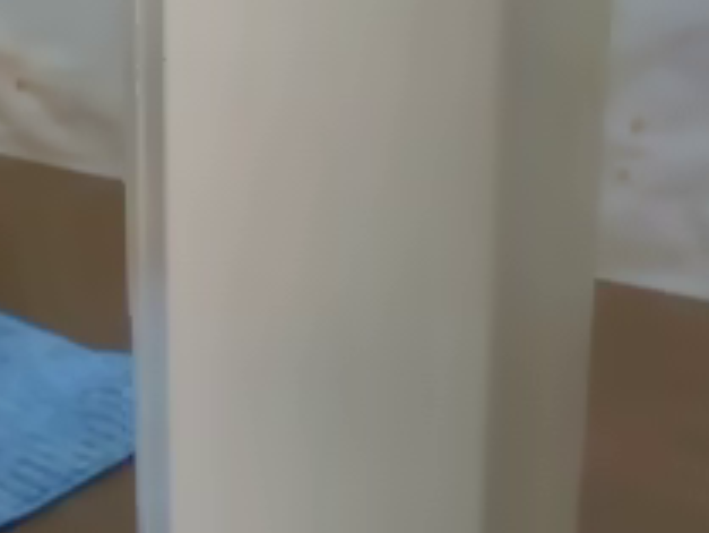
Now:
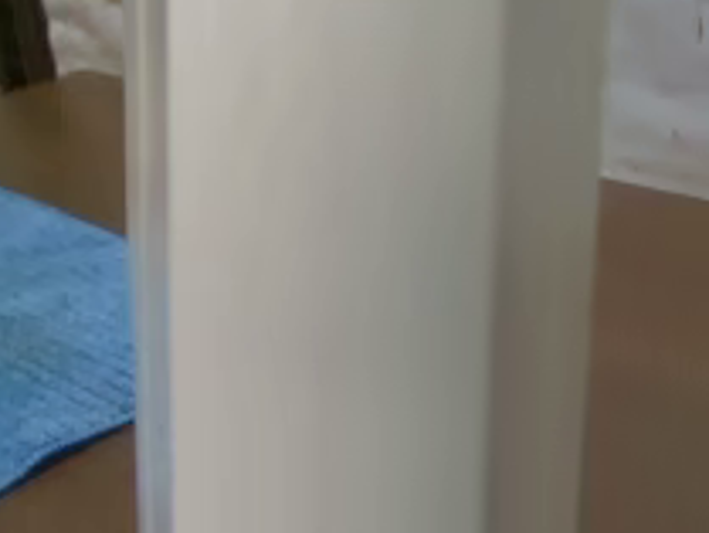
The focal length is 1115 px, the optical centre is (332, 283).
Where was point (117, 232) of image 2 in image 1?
[23, 319]
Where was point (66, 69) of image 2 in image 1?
out of view
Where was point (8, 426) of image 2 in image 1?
out of view
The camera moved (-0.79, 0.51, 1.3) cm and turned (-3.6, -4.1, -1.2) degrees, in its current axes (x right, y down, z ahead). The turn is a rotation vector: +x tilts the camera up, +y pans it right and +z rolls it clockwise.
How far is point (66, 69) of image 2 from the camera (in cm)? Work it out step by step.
In image 1: out of view, so can't triangulate
Depth by eye ≈ 95.1 cm
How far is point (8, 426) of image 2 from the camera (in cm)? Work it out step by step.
In image 1: out of view, so can't triangulate
Depth by eye ≈ 42.2 cm
